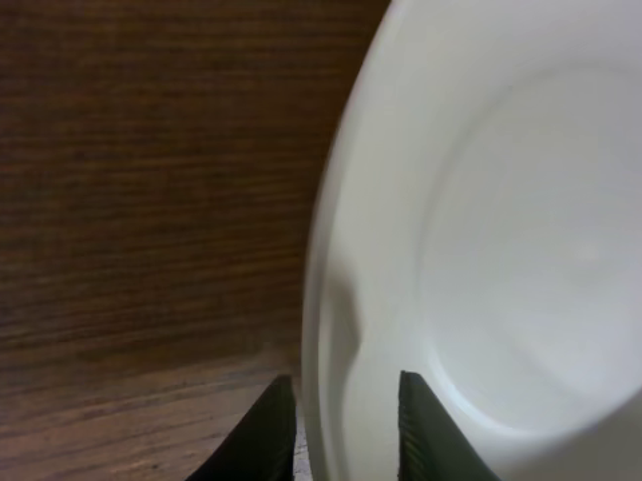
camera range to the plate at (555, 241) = 0.115m
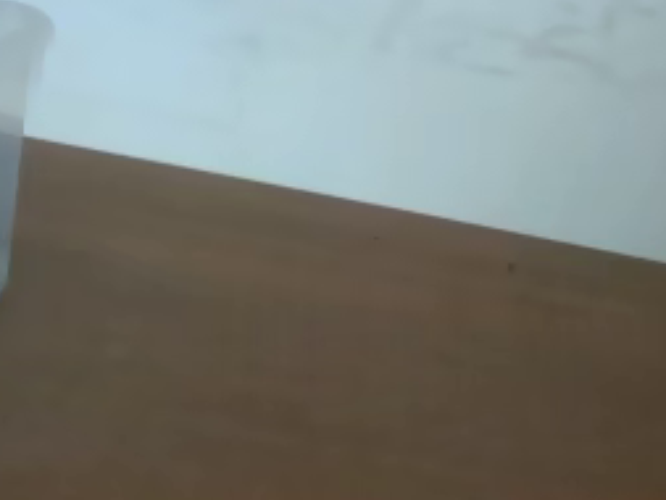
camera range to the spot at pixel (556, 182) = 0.623m
